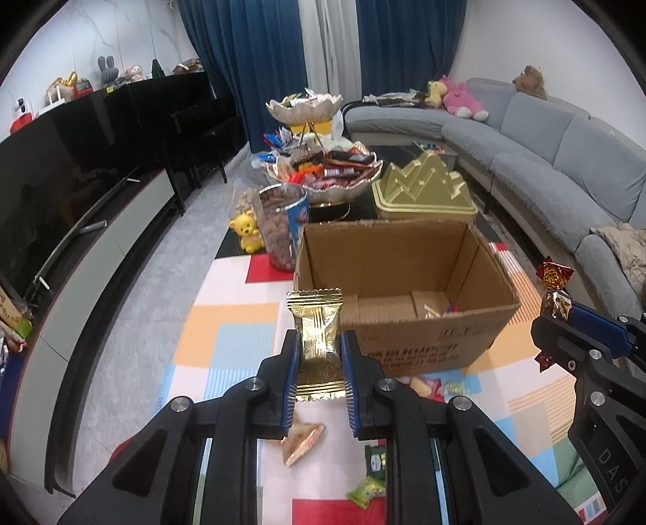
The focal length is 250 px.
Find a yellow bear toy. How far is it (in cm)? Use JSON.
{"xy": [245, 225], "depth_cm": 49.1}
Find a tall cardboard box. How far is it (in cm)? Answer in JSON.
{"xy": [389, 268], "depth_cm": 35.4}
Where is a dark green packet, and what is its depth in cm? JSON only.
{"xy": [375, 454], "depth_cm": 22.9}
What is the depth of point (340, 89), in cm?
202.2
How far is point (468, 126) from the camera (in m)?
1.34
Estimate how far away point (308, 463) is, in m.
0.24
